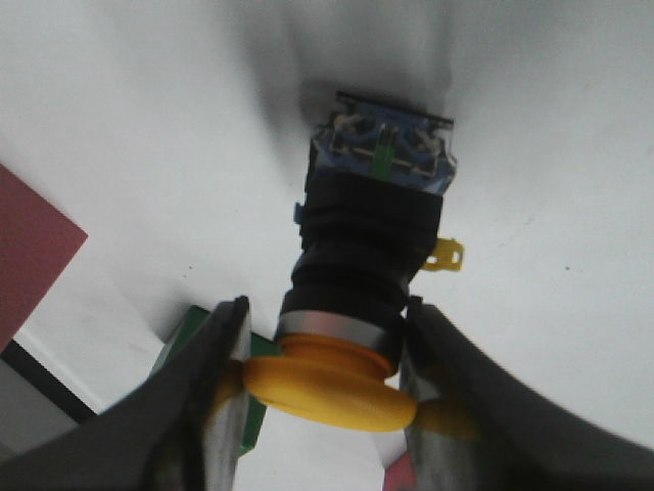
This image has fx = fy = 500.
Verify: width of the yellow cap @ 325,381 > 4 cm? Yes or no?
No.
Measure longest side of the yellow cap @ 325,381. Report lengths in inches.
My estimate is 1.3 in.
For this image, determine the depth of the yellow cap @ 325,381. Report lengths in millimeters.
Maybe 91 mm.
